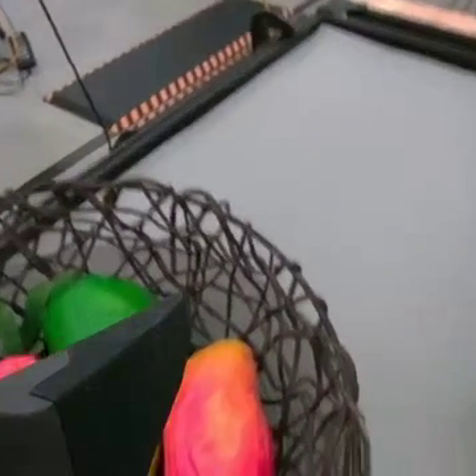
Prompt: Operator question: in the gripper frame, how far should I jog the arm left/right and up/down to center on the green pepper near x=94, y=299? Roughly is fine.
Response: 14 cm left, then 7 cm down

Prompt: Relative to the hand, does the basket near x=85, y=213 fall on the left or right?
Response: Left

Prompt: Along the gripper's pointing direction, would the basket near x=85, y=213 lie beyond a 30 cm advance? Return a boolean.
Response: False

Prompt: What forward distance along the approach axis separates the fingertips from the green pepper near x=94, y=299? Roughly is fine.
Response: 14 cm

